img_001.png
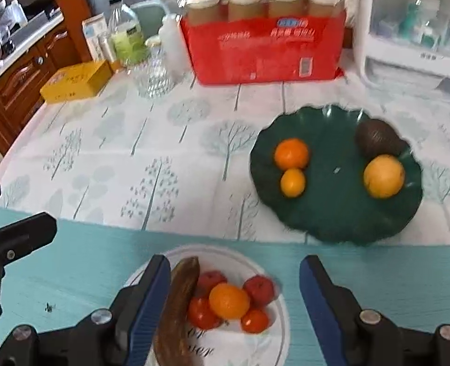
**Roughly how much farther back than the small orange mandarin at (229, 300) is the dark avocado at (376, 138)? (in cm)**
8.9 centimetres

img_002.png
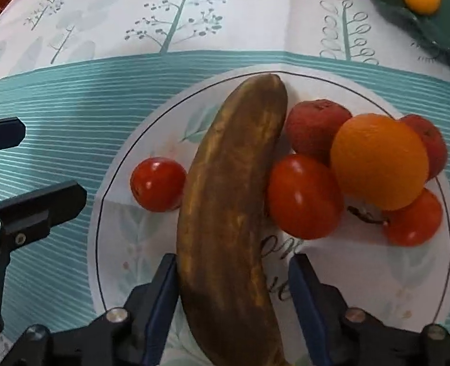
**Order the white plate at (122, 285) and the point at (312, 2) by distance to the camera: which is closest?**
the white plate at (122, 285)

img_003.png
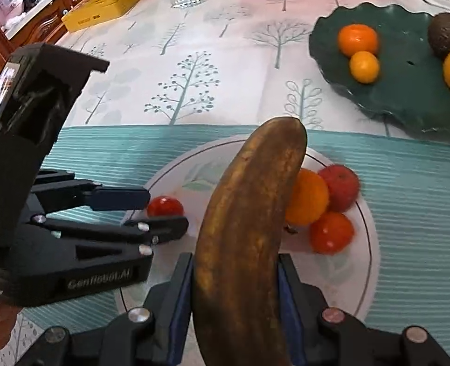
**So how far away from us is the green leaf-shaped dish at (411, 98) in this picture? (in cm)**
22.5 centimetres

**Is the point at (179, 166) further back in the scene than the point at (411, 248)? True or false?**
true

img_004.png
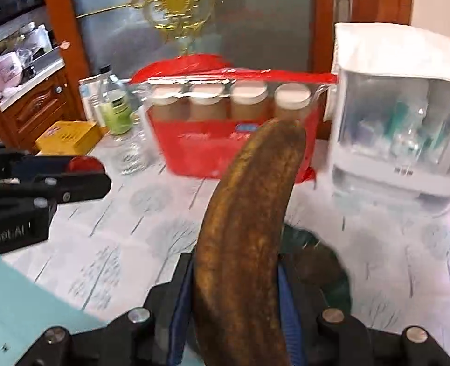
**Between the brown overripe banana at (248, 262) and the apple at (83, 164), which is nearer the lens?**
the brown overripe banana

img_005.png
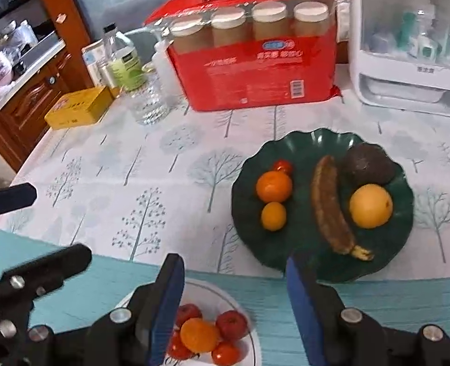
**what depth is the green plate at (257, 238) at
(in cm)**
33.6 centimetres

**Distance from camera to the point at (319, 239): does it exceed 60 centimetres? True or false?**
false

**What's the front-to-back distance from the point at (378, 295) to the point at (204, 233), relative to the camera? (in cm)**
10.7 centimetres

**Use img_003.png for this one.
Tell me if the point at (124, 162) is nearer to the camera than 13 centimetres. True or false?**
false

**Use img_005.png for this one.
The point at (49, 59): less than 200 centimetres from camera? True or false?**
true

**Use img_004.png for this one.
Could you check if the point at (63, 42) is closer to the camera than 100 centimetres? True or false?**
true

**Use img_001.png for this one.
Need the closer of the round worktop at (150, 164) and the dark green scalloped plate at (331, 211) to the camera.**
the dark green scalloped plate

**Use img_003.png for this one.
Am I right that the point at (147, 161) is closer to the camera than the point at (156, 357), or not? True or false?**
false

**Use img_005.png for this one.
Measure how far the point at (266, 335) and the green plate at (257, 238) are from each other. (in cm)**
11.6 centimetres

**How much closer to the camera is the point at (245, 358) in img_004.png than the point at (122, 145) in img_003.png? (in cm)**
19.5 centimetres

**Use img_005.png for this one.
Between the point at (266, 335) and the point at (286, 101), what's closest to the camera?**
the point at (266, 335)

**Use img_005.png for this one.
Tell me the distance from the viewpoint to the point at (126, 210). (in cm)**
43.3 centimetres

